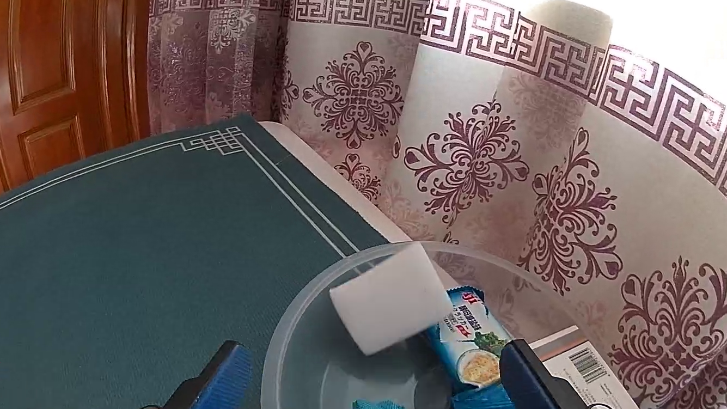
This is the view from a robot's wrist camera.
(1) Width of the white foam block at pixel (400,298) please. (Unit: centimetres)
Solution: approx. 5.6 centimetres
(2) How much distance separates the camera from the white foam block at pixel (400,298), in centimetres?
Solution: approx. 17.5 centimetres
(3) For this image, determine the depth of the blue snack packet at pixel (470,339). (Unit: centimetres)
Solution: approx. 18.1 centimetres
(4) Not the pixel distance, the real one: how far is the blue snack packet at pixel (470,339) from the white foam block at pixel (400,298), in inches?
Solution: approx. 1.9 inches
